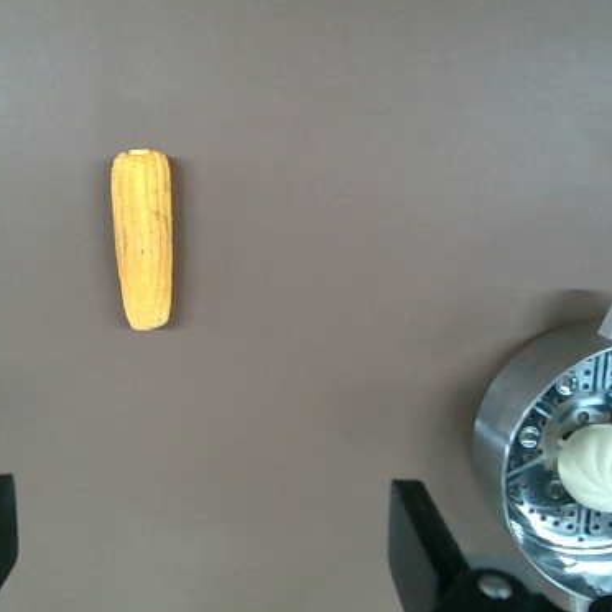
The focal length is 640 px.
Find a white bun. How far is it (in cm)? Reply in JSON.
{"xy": [606, 466], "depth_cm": 55.6}
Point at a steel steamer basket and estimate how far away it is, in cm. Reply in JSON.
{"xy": [510, 441], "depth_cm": 52.1}
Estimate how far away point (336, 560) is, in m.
0.622
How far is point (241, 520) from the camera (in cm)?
61.6
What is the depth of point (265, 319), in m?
0.588
